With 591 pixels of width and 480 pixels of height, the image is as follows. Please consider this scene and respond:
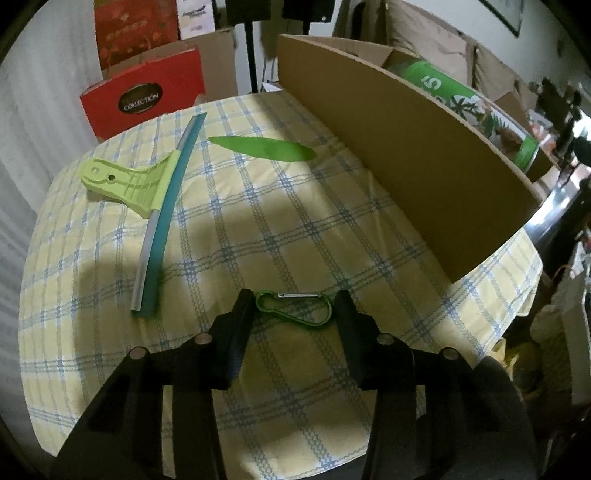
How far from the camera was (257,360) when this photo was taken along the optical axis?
10.7 cm

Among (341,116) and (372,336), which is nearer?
(372,336)

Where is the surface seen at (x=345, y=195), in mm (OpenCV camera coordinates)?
(41, -33, 175)

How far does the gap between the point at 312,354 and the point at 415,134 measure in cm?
15.0

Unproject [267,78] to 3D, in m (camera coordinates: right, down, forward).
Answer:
(-0.121, -0.735, 0.862)

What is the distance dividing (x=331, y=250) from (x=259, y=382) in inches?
3.62

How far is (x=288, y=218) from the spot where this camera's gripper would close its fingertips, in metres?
0.057

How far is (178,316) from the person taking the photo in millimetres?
117

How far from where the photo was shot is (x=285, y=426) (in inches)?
3.41

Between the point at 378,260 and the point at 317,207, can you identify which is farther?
the point at 317,207

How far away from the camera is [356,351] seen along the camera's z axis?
0.243 ft

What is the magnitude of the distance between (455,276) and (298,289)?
4.38 inches

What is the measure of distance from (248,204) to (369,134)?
0.116 meters

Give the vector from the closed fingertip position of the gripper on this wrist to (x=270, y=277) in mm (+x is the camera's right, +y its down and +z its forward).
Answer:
(-13, -12, 5)

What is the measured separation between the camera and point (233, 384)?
9.8 centimetres

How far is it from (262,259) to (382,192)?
0.114 meters

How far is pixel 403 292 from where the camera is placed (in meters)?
0.131

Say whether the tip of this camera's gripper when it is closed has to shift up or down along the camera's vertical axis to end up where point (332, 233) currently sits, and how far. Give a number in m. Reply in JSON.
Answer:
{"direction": "up", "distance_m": 0.038}

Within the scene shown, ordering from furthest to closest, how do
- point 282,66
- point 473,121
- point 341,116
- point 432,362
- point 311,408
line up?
point 282,66
point 341,116
point 473,121
point 311,408
point 432,362

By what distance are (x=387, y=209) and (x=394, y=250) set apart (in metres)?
0.038

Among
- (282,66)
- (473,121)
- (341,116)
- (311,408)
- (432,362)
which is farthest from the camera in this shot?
(282,66)

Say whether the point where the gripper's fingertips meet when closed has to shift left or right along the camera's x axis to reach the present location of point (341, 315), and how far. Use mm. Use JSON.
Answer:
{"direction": "right", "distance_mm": 22}

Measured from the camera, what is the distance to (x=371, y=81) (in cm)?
13.7

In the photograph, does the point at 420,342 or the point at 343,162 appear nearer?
the point at 420,342

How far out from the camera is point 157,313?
0.381ft

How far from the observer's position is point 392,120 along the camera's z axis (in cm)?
13.9

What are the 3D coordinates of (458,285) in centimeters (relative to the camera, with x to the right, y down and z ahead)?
(12.1, 3.4, 13.3)
